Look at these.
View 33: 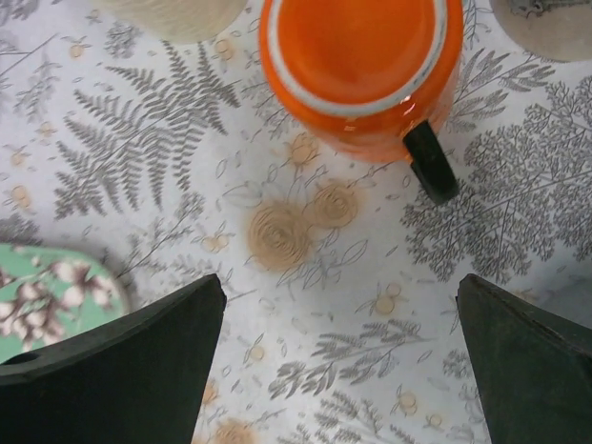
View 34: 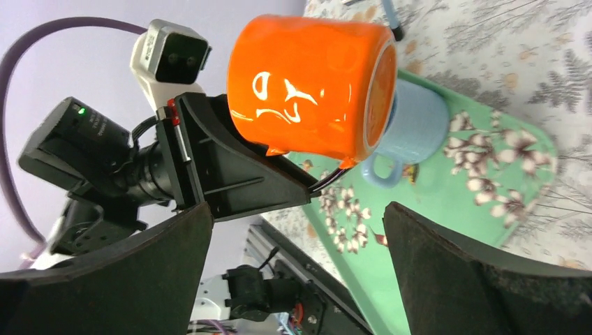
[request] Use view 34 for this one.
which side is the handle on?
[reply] right
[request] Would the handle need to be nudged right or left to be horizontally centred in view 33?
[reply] left
